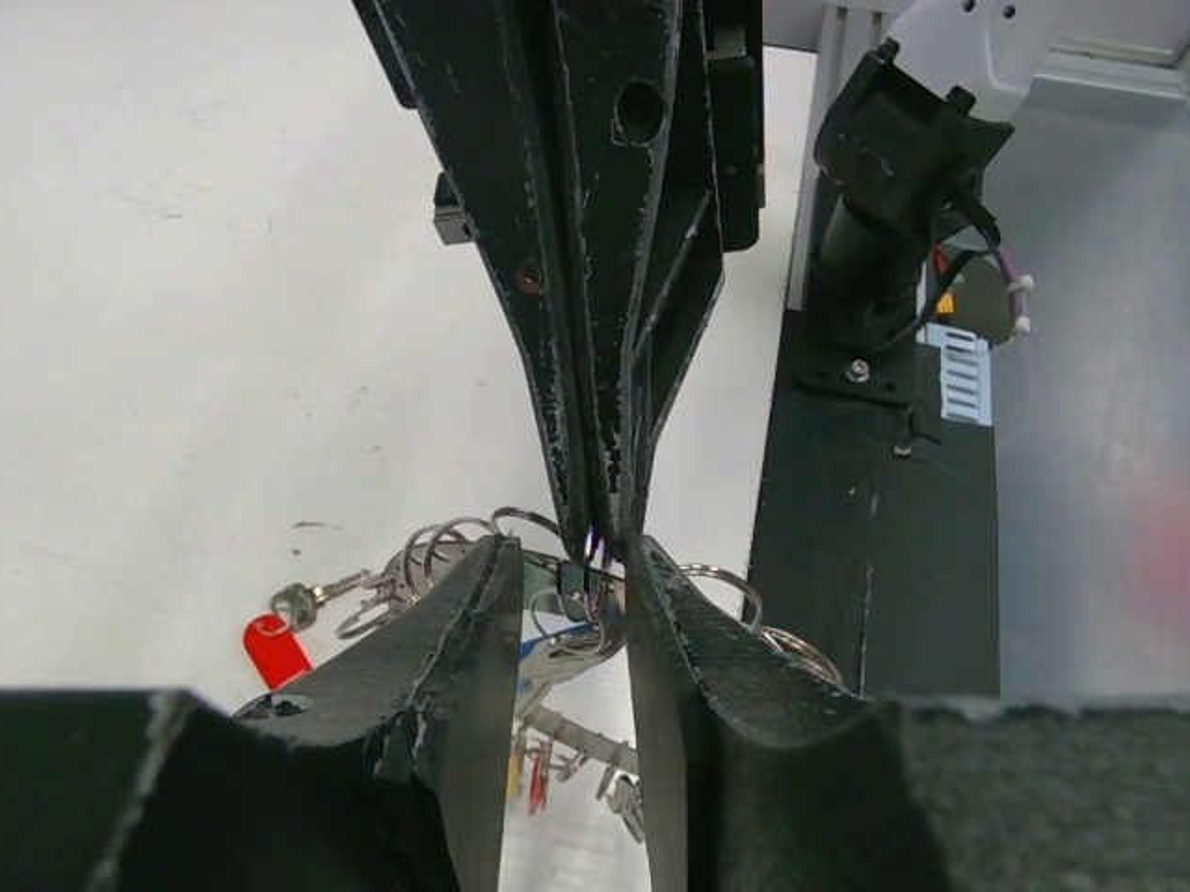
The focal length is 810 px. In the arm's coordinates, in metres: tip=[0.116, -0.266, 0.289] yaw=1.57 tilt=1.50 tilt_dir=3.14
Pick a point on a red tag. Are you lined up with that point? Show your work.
Red tag: at (276, 651)
Going straight down, the gripper lands at: (595, 833)
Gap right in the image: about -0.154 m
Gap up in the image: about 0.079 m
Image right, in the arm's axes = (cos(yaw), sin(yaw)) = (cos(1.57), sin(1.57)) = (0.001, 1.000)
Image up, in the arm's axes = (-sin(yaw), cos(yaw)) = (-1.000, 0.001)
Move = gap right * image right + gap up * image up = -0.154 * (0.001, 1.000) + 0.079 * (-1.000, 0.001) = (-0.079, -0.154) m
Goal = tip + move = (0.116, -0.266) + (-0.079, -0.154) = (0.037, -0.420) m
Length of the move = sqrt((-0.079)^2 + (-0.154)^2) = 0.173 m
Lined up (within 0.02 m)? 0.173 >= 0.02, so no
